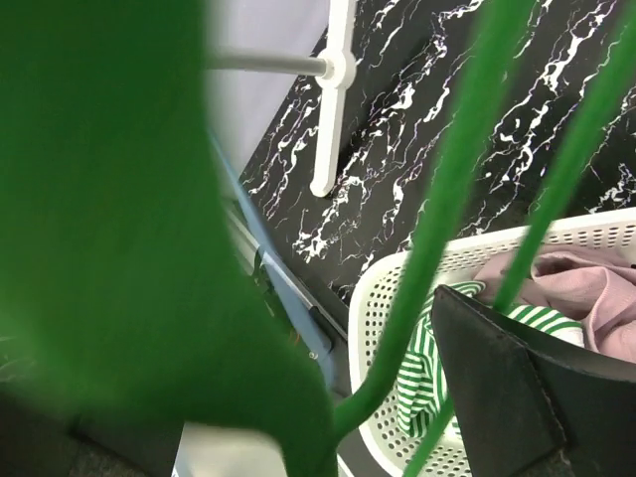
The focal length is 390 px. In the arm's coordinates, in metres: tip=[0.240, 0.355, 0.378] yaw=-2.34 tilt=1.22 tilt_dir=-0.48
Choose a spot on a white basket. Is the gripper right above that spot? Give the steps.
White basket: at (608, 229)
Spot straight below the gripper: (524, 324)
Offset right in the picture ≈ 0.092 m
Offset up in the picture ≈ 0.076 m
Picture right, in the arm's axes = (cos(yaw), sin(yaw)) = (cos(-2.34), sin(-2.34)) = (-0.696, -0.718)
Picture up, in the arm's axes = (-sin(yaw), cos(yaw)) = (0.718, -0.696)
Move = offset right × picture right + offset up × picture up = 0.092 × (-0.696, -0.718) + 0.076 × (0.718, -0.696) = (-0.009, -0.119) m
Goal = tip + move = (0.240, 0.355) + (-0.009, -0.119) = (0.231, 0.236) m
Length of the move = √((-0.009)² + (-0.119)²) = 0.119 m
Lined up (within 0.02 m)? 0.119 ≥ 0.02, so no
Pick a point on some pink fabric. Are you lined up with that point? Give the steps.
Pink fabric: at (588, 283)
Spot straight below the gripper: (524, 324)
Offset right in the picture ≈ 0.070 m
Offset up in the picture ≈ 0.029 m
Picture right, in the arm's axes = (cos(yaw), sin(yaw)) = (cos(-2.34), sin(-2.34)) = (-0.696, -0.718)
Picture up, in the arm's axes = (-sin(yaw), cos(yaw)) = (0.718, -0.696)
Move = offset right × picture right + offset up × picture up = 0.070 × (-0.696, -0.718) + 0.029 × (0.718, -0.696) = (-0.028, -0.070) m
Goal = tip + move = (0.240, 0.355) + (-0.028, -0.070) = (0.212, 0.285) m
Length of the move = √((-0.028)² + (-0.070)²) = 0.075 m
Lined up (within 0.02 m)? 0.075 ≥ 0.02, so no
